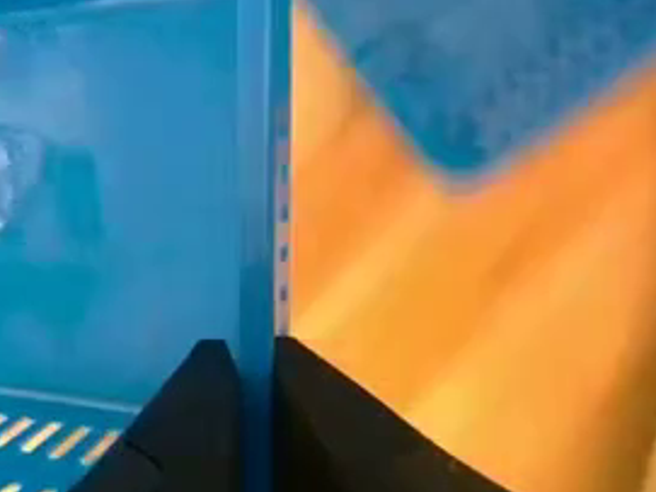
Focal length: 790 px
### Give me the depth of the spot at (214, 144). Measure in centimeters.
It's about 15.8 cm away.

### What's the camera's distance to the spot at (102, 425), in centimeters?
Approximately 16.2 cm.

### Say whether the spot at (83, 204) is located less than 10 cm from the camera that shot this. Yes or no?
no

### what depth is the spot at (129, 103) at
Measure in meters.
Approximately 0.162 m.

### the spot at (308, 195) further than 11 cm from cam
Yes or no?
yes

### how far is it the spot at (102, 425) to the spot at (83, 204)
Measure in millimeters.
Around 48 mm.

